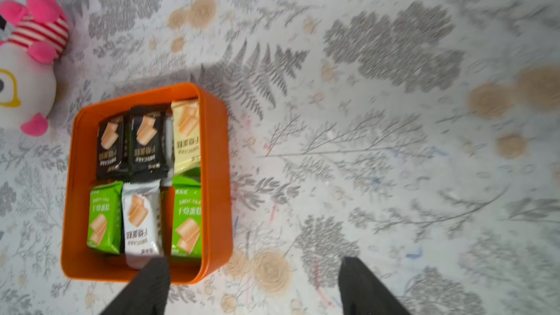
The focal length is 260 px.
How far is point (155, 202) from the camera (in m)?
0.29
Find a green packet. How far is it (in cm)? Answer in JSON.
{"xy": [106, 216], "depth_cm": 30.3}
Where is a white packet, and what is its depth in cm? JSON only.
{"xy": [141, 194], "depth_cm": 29.2}
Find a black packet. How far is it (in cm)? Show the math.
Location: (111, 145)
Endpoints: (112, 117), (112, 179)
Span in the image = 179 - 117 = 62 px
Actual span ~ 7.5 cm
Depth = focal length * actual span / span in the image = 260 * 7.5 / 62 = 31.5 cm
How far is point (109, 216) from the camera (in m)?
0.30
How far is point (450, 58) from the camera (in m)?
0.24
